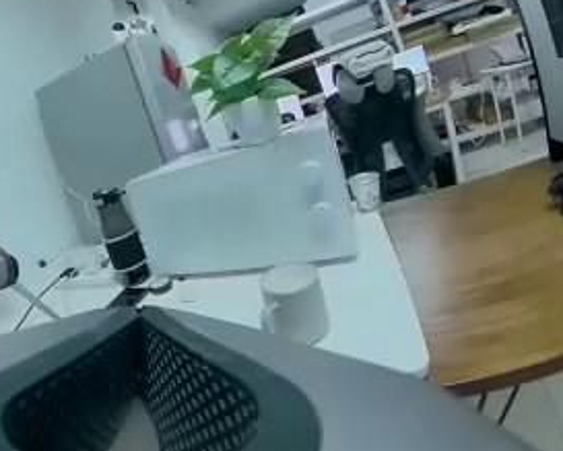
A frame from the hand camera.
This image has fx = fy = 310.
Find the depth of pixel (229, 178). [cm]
59.4

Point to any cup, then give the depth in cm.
(293, 303), 42.8 cm

